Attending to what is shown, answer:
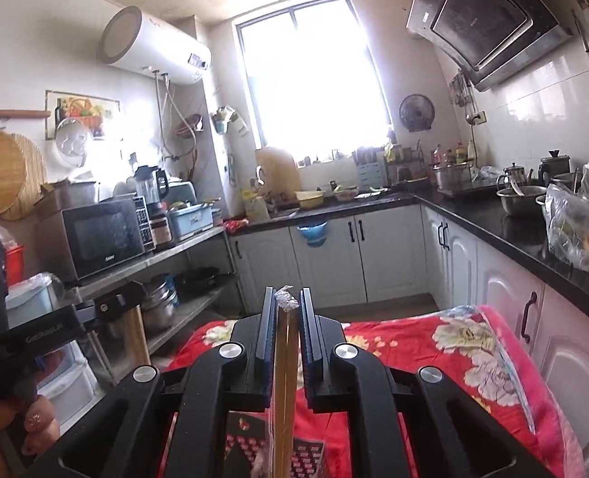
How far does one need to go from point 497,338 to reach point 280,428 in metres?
0.558

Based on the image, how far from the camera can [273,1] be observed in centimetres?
188.2

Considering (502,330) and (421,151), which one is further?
(421,151)

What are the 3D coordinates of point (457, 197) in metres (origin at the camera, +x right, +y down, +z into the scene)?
(0.724, -0.180, 1.071)

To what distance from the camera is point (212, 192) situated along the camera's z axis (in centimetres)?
208.1

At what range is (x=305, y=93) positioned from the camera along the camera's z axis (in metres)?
2.146

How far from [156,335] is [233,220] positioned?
1.119 metres

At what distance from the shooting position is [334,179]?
2157 mm

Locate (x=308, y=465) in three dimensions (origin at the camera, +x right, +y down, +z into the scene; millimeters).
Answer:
(18, 260, 239)

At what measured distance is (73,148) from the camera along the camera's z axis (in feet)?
3.359

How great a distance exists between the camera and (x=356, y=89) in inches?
80.03

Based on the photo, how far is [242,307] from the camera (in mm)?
1901

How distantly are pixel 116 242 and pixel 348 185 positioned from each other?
1694mm

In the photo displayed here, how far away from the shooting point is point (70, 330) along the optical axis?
0.376 feet

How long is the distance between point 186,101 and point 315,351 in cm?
235.5

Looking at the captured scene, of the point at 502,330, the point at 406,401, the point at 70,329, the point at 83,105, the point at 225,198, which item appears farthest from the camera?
the point at 225,198

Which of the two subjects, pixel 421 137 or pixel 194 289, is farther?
pixel 421 137
